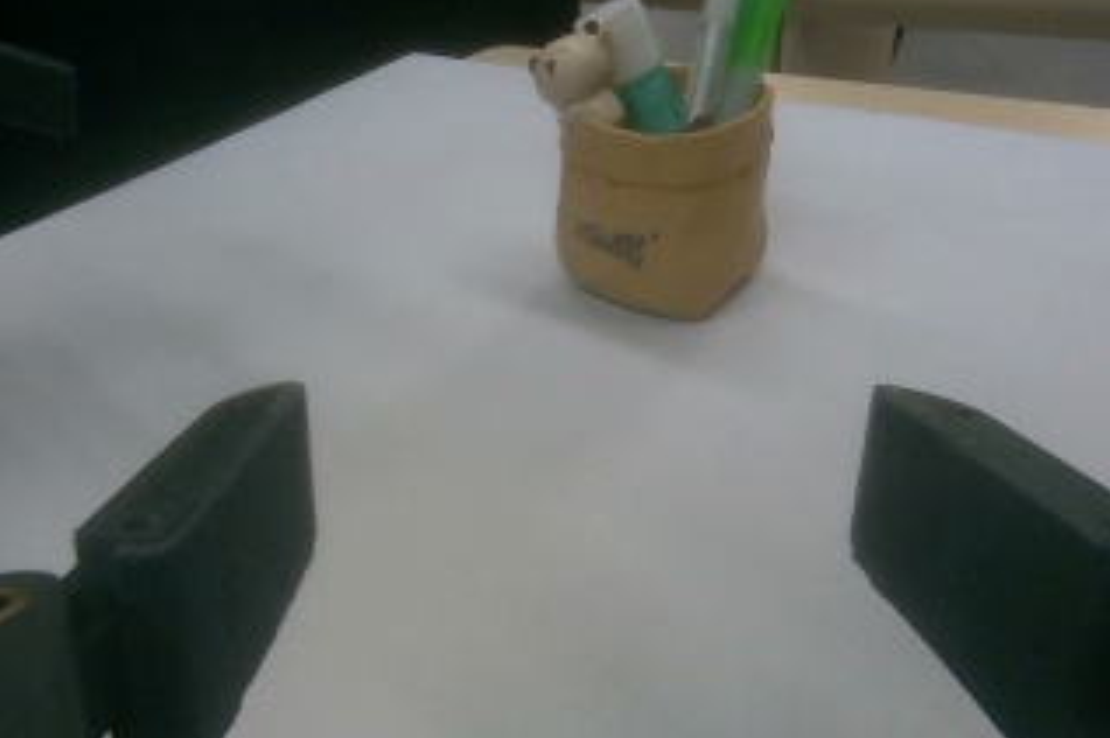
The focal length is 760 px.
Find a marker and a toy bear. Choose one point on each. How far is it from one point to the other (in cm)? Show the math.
Marker: at (702, 103), depth ≈ 26.9 cm
Toy bear: at (569, 68), depth ≈ 26.6 cm
Difference across the image ≈ 4.9 cm
Depth difference = 26.9 - 26.6 = 0.3 cm
Distance = sqrt(difference across the image^2 + depth difference^2) = sqrt(4.9^2 + 0.3^2) = 4.9 cm
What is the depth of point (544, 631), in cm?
20.2
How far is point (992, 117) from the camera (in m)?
0.442
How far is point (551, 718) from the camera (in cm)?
18.3
